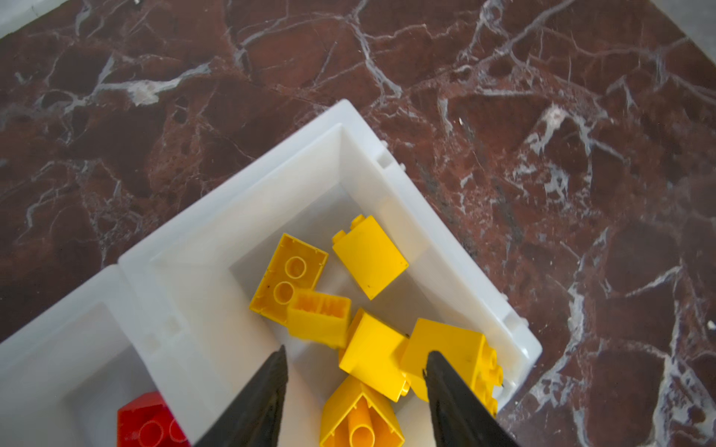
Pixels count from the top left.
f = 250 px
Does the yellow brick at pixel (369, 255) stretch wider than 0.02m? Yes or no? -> Yes
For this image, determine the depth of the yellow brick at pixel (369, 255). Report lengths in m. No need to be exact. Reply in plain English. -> 0.16m.
